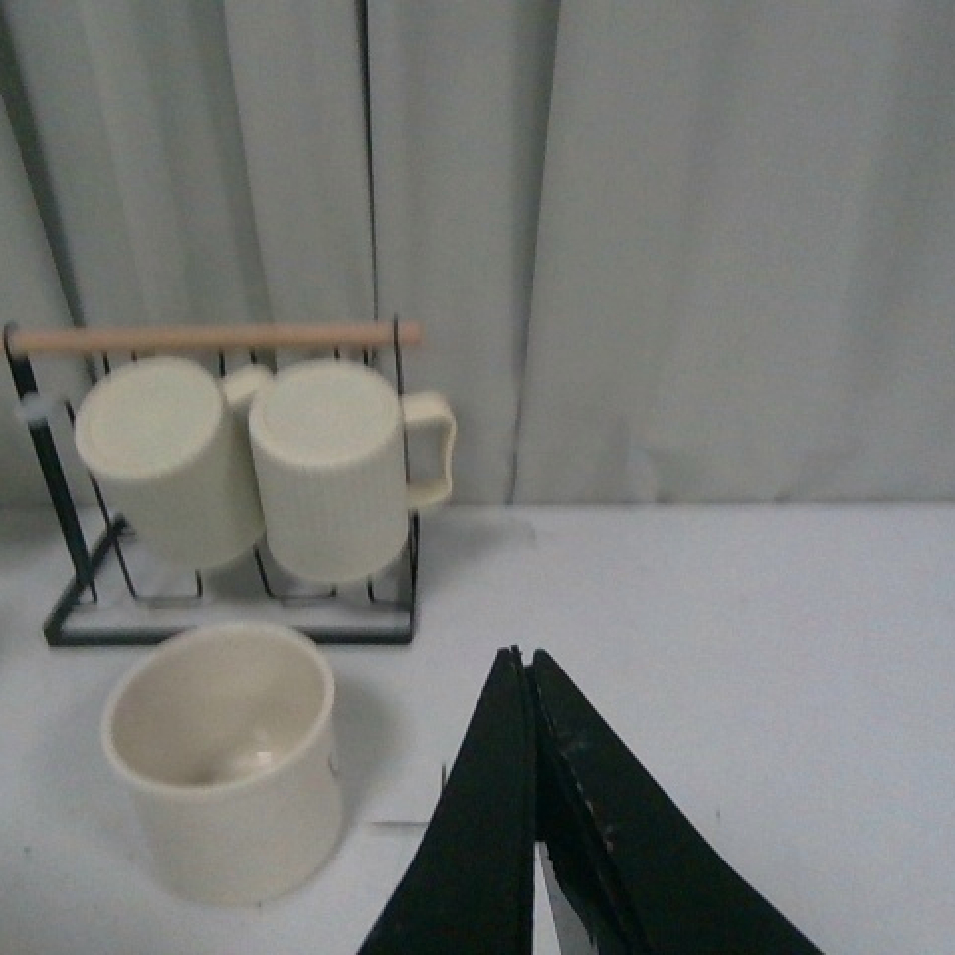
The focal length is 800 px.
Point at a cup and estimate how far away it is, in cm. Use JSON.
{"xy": [219, 725], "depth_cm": 38.5}
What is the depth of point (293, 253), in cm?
47.2
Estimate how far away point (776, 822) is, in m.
0.37
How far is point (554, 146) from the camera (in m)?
0.43
